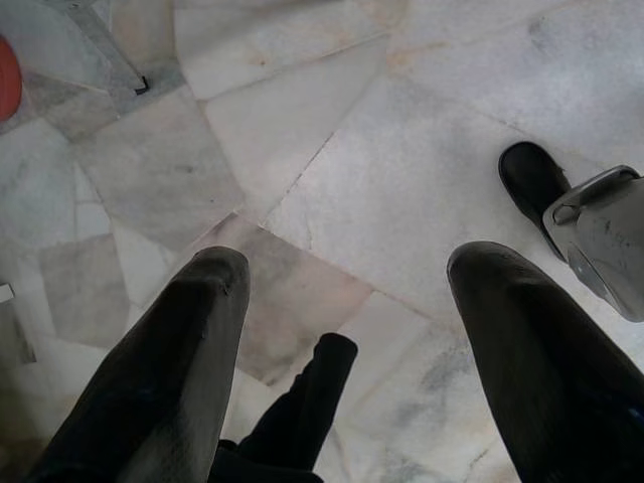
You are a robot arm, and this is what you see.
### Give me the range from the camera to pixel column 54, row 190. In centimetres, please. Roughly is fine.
93

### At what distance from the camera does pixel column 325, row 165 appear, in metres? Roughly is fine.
0.70

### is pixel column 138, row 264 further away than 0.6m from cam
Yep.

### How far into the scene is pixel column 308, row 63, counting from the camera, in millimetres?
660

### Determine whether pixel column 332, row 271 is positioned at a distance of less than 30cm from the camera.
Nope.

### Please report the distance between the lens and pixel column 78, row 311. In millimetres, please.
920

